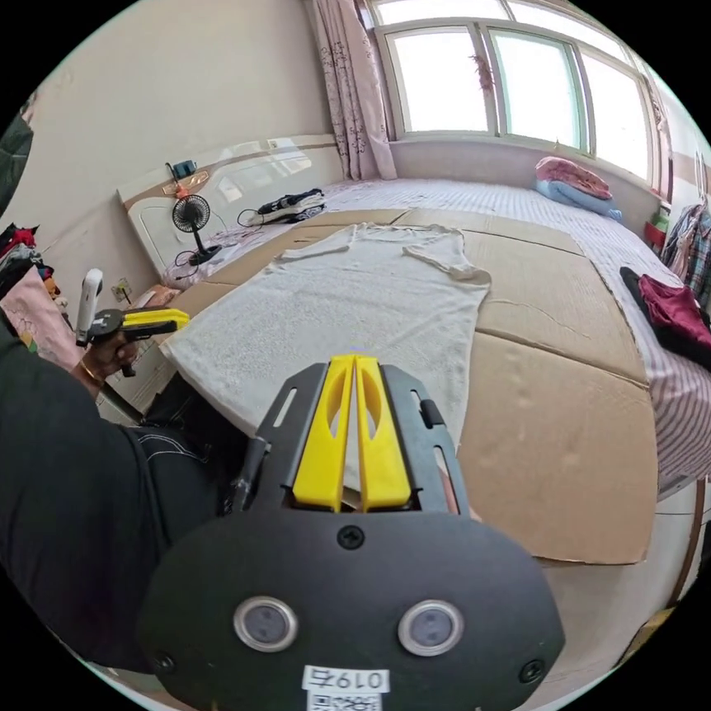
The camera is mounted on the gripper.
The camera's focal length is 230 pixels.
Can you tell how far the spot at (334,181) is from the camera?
2.707 m.
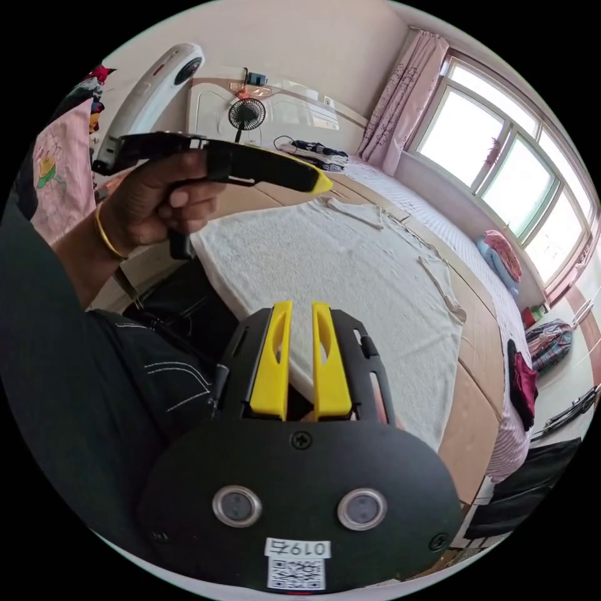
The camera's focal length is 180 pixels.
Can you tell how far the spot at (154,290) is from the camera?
0.371 m.
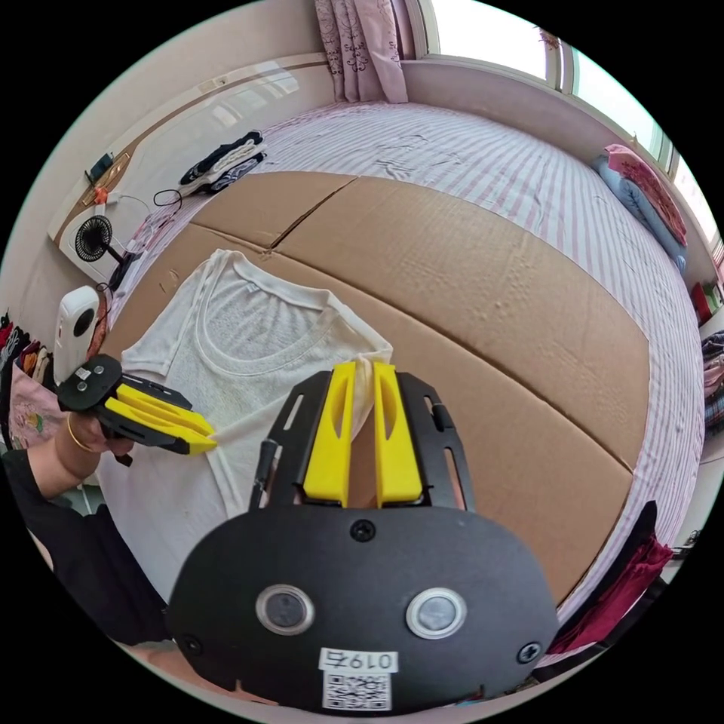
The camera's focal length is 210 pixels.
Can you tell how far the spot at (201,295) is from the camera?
0.503 m.
